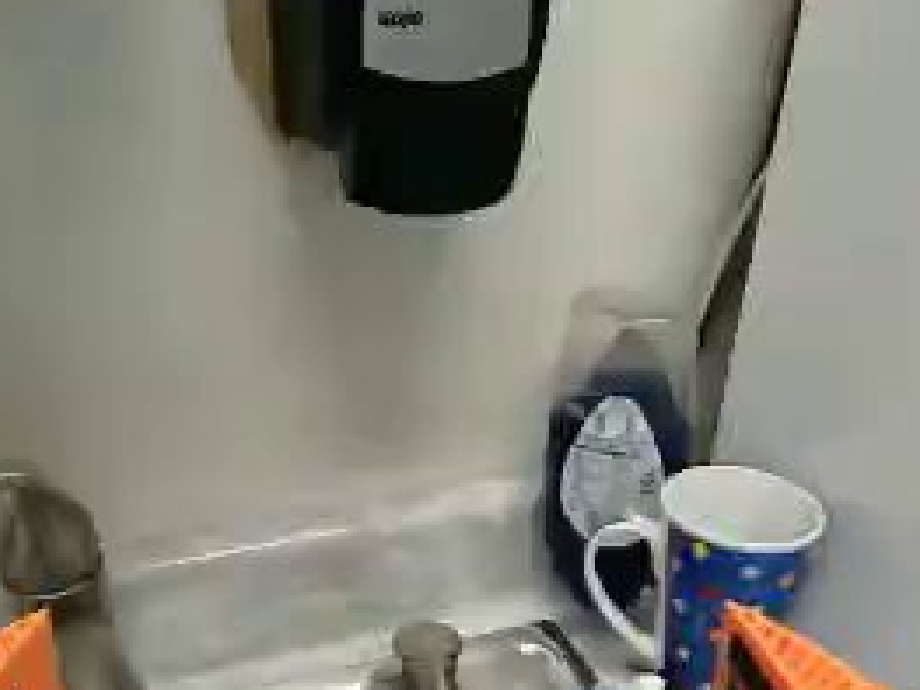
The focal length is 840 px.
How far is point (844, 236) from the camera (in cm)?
44.1
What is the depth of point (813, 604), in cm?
49.8
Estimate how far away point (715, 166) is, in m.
0.535
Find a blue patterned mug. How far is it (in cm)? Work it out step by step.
Location: (739, 534)
Edge pixels: (633, 649), (766, 473)
Size in pixels = sqrt((766 - 633)**2 + (649 - 473)**2) = 221 px
Actual size ~ 13.5 cm
Depth = focal length * actual size / size in pixels = 840 * 13.5 / 221 = 51.3 cm
